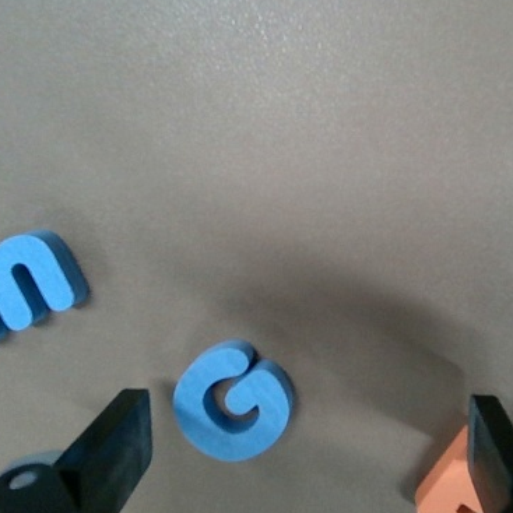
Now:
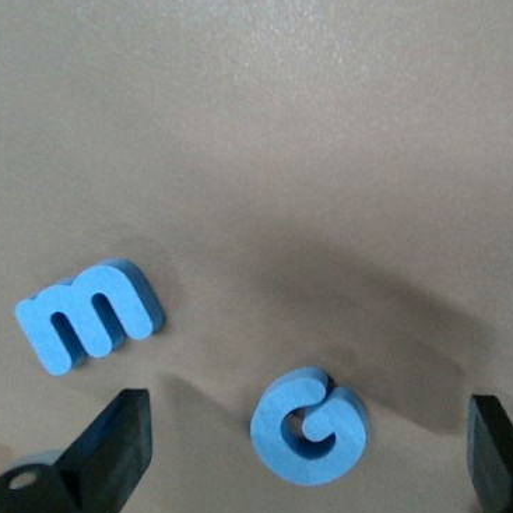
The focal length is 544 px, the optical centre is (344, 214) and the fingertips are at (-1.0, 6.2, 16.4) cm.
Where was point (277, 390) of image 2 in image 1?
[201, 362]
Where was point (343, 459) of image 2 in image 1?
[266, 433]
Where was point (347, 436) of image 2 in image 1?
[270, 409]
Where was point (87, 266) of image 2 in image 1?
[8, 236]
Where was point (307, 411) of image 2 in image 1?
[230, 383]
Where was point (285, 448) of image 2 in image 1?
[207, 421]
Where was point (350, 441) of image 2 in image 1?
[273, 414]
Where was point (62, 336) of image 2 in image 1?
out of view
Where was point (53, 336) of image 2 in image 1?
out of view
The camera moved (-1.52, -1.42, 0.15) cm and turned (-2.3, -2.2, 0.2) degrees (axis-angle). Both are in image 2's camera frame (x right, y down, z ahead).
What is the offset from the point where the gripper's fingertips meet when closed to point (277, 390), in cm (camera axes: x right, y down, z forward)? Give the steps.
In image 1: (201, 362)
Lens distortion: small
With the camera's turn undone = (201, 362) rotated by (2.3, 2.2, -0.2) degrees = (225, 338)
Shift in x = 225 - 277 = -52 px
Pixels from centre = 225 - 344 = -119 px
Depth = (focal length * move right - pixels from centre * move ahead) / shift = (544 * (-1.52) - (-119) * 0.15) / (-52) = (-826.88 - (-17.85)) / (-52) = -809.03 / (-52) = 15.6 cm
Right of the camera = (x - centre x) * depth / focal length = (277 - 344) * 15.6 / 544 = -1.9 cm
Down from the camera = (y - centre y) * depth / focal length = (390 - 214) * 15.6 / 544 = 5.0 cm
From the fingertips = (right, down, depth) - fingertips = (-1.9, 5.0, 15.6) - (-1.0, 6.2, 16.4) = (-0.9, -1.2, -0.8) cm
Would the fingertips close on that exact spot? maybe
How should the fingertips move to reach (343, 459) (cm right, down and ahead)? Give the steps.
In image 1: (266, 433)
Lens distortion: small
With the camera's turn undone = (266, 433) rotated by (2.3, 2.2, -0.2) degrees = (289, 407)
Shift in x = 289 - 343 = -54 px
Pixels from centre = 289 - 344 = -55 px
Depth = (focal length * move right - pixels from centre * move ahead) / shift = (544 * (-1.52) - (-55) * 0.15) / (-54) = (-826.88 - (-8.25)) / (-54) = -818.63 / (-54) = 15.2 cm
Right of the camera = (x - centre x) * depth / focal length = (343 - 344) * 15.2 / 544 = 0.0 cm
Down from the camera = (y - centre y) * depth / focal length = (459 - 214) * 15.2 / 544 = 6.8 cm
From the fingertips = (right, down, depth) - fingertips = (0.0, 6.8, 15.2) - (-1.0, 6.2, 16.4) = (1.0, 0.6, -1.2) cm
Would the fingertips close on that exact spot? yes
